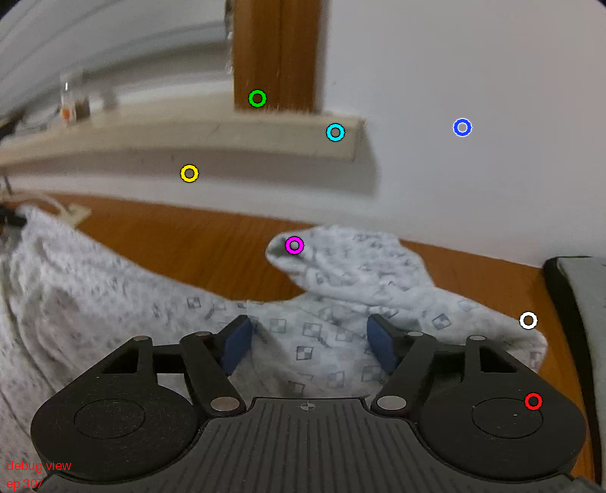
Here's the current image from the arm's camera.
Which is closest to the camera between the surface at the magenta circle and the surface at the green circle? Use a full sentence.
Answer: Looking at the surface at the magenta circle and the surface at the green circle, what sits nearer the lens is the surface at the magenta circle.
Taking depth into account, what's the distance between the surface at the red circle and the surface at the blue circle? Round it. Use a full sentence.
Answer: As the crow flies, the surface at the red circle to the surface at the blue circle is 22 centimetres.
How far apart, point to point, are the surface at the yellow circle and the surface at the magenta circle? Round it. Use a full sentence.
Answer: Measured point to point, the surface at the yellow circle and the surface at the magenta circle are 18 centimetres apart.
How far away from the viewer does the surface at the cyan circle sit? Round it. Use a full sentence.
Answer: The camera is separated from the surface at the cyan circle by 19 centimetres.
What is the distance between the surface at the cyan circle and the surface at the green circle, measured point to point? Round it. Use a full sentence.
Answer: The surface at the cyan circle and the surface at the green circle sit about 7 centimetres from each other.
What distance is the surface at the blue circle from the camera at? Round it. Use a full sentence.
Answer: The surface at the blue circle has a depth from the camera of 19 centimetres.
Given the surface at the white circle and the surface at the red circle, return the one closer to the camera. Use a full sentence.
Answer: Of the surface at the white circle and the surface at the red circle, the lower depth value goes to the surface at the red circle.
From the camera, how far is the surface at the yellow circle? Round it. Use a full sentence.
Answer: The surface at the yellow circle is at a depth of 27 centimetres.
